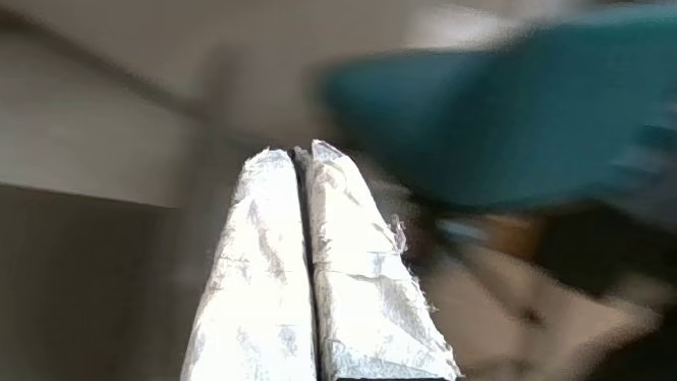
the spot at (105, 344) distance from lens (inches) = 22
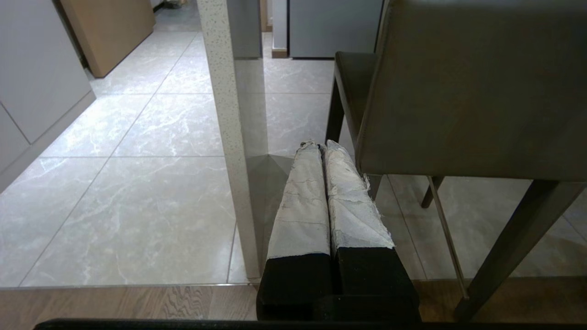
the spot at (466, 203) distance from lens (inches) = 44
